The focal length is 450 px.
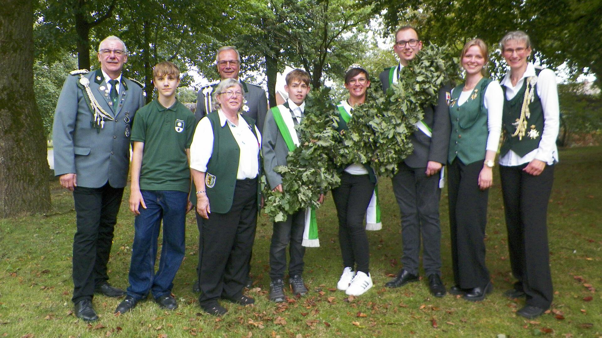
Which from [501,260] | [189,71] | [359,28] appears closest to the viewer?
[501,260]

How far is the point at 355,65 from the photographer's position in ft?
16.6

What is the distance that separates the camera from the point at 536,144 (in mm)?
4277

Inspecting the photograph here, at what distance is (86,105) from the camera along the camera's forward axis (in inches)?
175

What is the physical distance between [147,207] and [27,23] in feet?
21.2

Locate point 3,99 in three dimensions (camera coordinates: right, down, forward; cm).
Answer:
(-553, -129, 841)

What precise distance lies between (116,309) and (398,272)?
3.11 m

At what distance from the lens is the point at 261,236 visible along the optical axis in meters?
8.10

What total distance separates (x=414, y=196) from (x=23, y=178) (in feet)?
24.9

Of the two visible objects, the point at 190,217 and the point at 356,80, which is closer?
the point at 356,80

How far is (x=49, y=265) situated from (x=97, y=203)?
7.92 ft

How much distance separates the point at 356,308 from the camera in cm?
476

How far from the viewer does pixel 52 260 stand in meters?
6.46

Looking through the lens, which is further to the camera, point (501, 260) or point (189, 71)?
point (189, 71)

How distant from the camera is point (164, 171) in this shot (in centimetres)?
445

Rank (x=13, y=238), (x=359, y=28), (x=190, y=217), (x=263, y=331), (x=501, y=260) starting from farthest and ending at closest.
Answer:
1. (x=359, y=28)
2. (x=190, y=217)
3. (x=13, y=238)
4. (x=501, y=260)
5. (x=263, y=331)

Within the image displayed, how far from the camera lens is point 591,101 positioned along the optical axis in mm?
12109

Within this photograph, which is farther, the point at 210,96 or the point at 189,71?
the point at 189,71

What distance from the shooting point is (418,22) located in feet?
47.4

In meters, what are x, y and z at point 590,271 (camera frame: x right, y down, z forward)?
(3.58, 1.27, 5.59)

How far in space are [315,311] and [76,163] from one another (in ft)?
9.24

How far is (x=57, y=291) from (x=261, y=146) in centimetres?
294

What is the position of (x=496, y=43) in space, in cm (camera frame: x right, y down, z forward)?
(534, -344, 1238)
